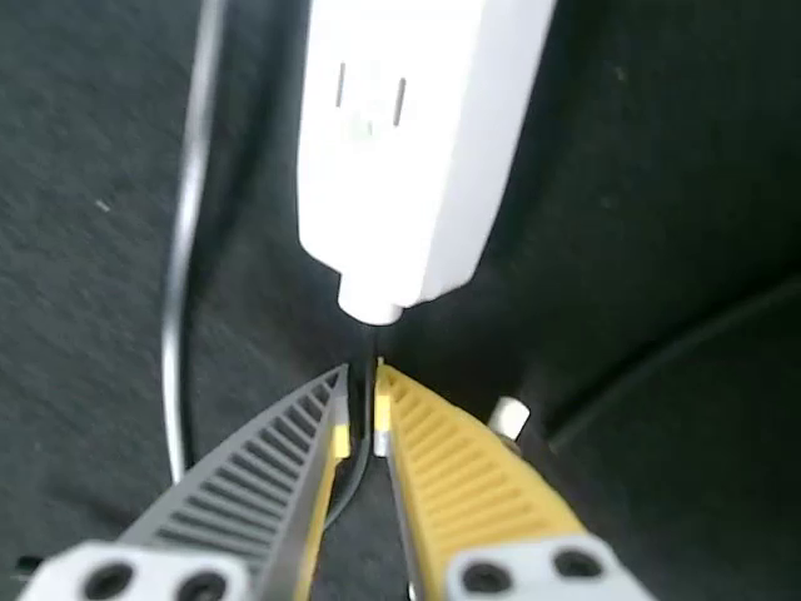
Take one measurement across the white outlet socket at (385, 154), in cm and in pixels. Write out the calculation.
Physical size ~ 3.4 cm
Endpoints: (298, 147), (509, 166)
Size in the image = sqrt((509 - 298)**2 + (166 - 147)**2) = 212 px
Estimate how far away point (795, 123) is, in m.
0.090
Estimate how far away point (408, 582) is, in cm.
13.1
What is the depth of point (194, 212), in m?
0.104
